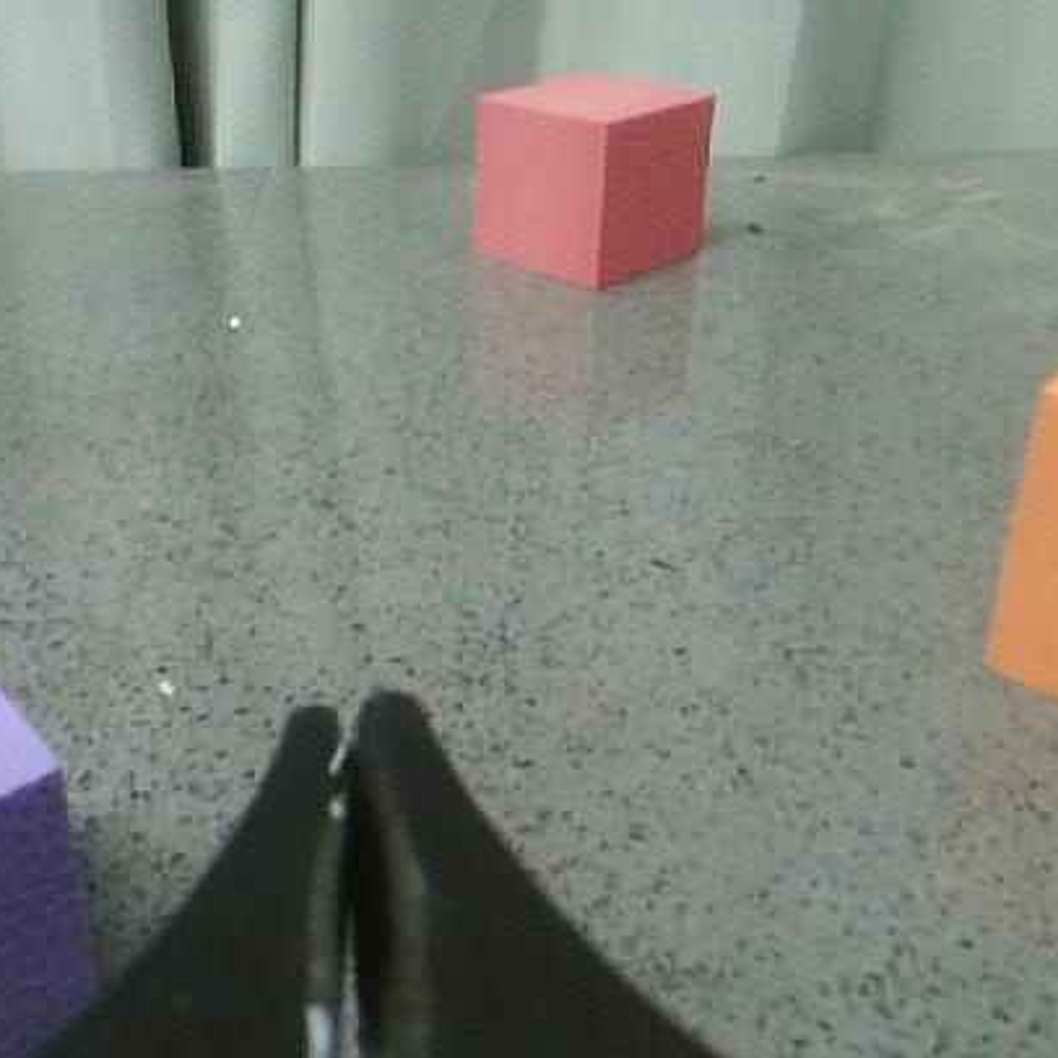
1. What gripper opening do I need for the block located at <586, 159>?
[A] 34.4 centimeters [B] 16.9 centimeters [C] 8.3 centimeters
[C]
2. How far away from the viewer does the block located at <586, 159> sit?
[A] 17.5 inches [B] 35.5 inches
[A]
